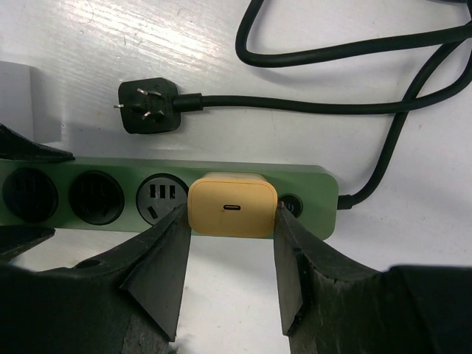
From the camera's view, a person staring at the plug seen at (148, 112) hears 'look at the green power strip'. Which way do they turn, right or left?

right

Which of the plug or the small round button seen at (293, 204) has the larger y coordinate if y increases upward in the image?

the plug

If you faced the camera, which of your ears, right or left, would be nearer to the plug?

right

